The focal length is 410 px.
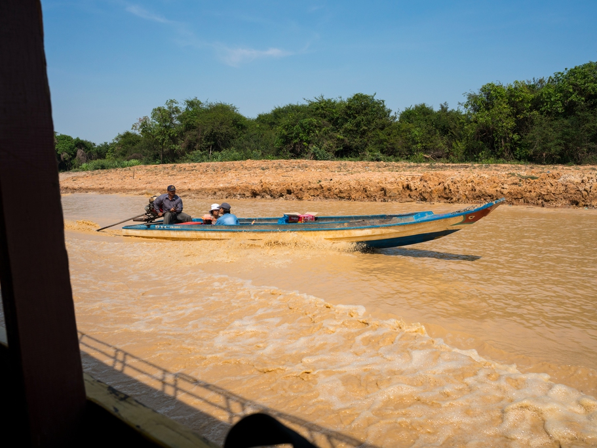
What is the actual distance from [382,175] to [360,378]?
15444mm

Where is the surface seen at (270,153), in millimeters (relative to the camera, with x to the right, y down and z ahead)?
(-2020, -5187, 30583)

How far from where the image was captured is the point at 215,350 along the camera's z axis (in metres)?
4.50

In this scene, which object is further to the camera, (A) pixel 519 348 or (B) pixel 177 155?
(B) pixel 177 155

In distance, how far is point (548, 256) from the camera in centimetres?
834

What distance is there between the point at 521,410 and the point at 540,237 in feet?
26.0

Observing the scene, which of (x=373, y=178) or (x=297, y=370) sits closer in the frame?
(x=297, y=370)

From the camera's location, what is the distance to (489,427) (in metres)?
3.19

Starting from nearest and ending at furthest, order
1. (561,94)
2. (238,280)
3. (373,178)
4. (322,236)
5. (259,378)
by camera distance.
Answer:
(259,378) < (238,280) < (322,236) < (373,178) < (561,94)

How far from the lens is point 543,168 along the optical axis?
18.3 m

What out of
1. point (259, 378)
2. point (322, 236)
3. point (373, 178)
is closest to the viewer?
point (259, 378)

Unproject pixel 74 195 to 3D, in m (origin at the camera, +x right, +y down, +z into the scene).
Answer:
(-13.45, -1.74, 25.22)

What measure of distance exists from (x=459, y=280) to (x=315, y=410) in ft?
14.4

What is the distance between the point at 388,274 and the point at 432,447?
4526 millimetres

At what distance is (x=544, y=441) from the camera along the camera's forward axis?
3.04m

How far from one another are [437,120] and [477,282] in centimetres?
2694

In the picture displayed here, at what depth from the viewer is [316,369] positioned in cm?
407

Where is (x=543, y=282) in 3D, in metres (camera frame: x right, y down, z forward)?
(4.05, 0.96, 6.71)

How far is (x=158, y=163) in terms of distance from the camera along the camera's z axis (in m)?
34.2

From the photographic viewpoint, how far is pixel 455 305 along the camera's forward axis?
5815 millimetres

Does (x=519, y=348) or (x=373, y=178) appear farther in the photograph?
(x=373, y=178)

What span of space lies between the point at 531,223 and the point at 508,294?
22.0ft

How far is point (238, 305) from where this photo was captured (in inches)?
232
